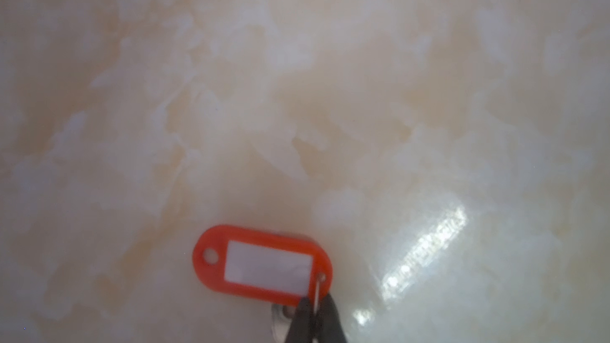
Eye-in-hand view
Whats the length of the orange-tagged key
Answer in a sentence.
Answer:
That's around 50 mm.
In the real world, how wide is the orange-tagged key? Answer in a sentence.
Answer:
I'd say 22 mm.
